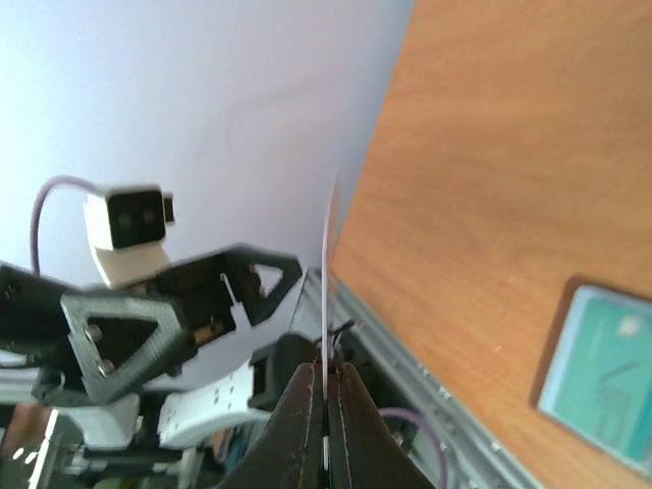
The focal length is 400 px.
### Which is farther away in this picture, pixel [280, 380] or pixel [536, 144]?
Pixel [280, 380]

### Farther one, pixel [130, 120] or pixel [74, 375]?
Pixel [130, 120]

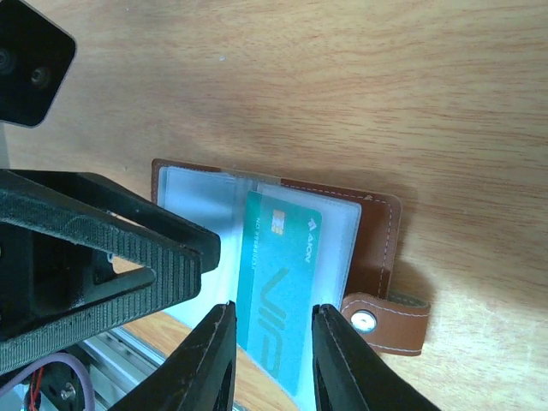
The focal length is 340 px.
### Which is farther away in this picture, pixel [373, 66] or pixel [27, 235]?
Pixel [373, 66]

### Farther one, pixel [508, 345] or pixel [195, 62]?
Pixel [195, 62]

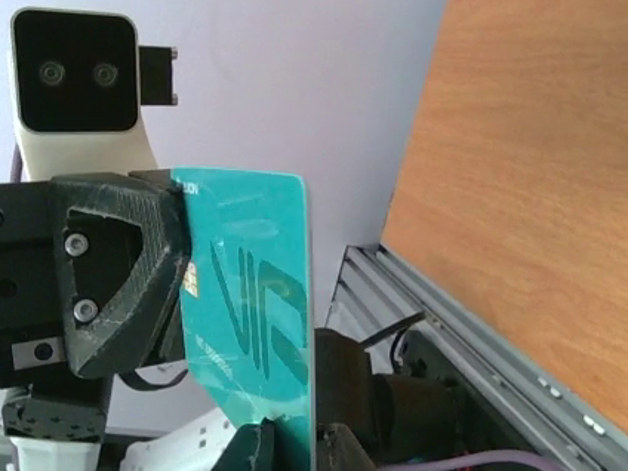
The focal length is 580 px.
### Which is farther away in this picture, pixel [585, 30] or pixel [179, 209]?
Pixel [585, 30]

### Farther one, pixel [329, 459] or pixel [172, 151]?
Pixel [172, 151]

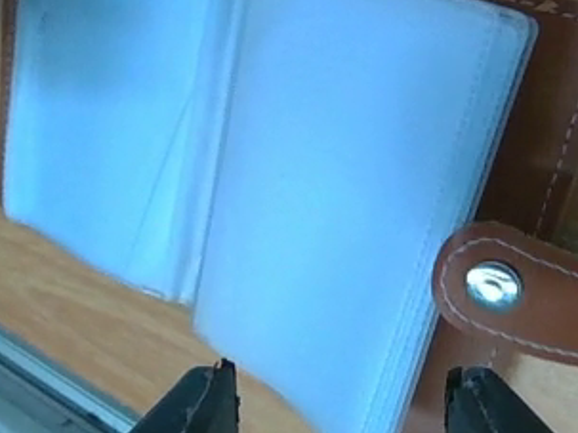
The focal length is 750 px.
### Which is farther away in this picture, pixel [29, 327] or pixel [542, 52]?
Pixel [29, 327]

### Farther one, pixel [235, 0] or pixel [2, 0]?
Pixel [2, 0]

